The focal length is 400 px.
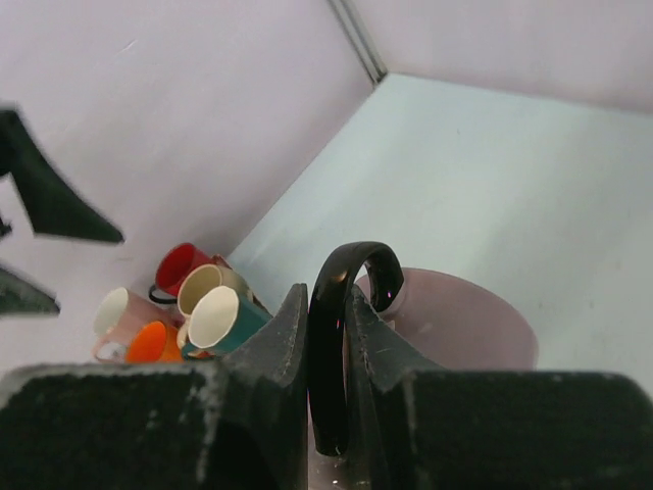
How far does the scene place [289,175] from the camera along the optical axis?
824 millimetres

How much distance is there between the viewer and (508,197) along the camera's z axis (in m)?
0.507

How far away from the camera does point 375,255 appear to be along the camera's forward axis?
13.8cm

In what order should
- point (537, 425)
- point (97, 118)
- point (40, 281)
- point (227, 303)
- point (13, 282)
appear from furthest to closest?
point (40, 281), point (97, 118), point (227, 303), point (13, 282), point (537, 425)

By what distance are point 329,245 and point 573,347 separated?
35.5cm

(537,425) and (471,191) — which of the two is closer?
(537,425)

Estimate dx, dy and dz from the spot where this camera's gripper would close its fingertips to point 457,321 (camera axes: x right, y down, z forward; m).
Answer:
(0.048, 0.010, -0.003)

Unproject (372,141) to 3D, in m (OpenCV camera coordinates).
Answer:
(0.074, -0.187, 0.704)

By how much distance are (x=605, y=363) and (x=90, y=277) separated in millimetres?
745

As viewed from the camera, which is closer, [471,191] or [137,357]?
[471,191]

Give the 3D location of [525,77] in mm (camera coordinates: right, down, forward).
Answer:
(278, -243, 565)

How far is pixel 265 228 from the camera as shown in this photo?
733 millimetres

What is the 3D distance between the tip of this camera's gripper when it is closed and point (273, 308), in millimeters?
480

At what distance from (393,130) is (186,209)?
0.399 meters

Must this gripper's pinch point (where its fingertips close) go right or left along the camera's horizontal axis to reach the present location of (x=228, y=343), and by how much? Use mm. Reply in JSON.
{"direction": "left", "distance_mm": 125}

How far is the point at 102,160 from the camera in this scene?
61.9 cm

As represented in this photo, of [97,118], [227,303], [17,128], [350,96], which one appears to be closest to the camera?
[17,128]

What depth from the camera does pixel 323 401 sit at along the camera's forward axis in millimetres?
112

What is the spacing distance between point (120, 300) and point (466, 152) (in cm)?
59.0

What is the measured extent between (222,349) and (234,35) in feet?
1.642

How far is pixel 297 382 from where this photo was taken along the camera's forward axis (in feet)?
0.254

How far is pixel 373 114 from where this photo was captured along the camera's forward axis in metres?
0.741

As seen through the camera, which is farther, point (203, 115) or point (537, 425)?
point (203, 115)

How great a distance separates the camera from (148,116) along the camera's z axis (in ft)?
2.065

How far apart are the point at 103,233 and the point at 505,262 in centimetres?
41.5

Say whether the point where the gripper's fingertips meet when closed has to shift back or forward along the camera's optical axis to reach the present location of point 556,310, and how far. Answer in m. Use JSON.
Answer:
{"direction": "forward", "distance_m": 0.262}

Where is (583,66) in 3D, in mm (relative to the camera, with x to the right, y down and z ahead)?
(312, -224, 489)
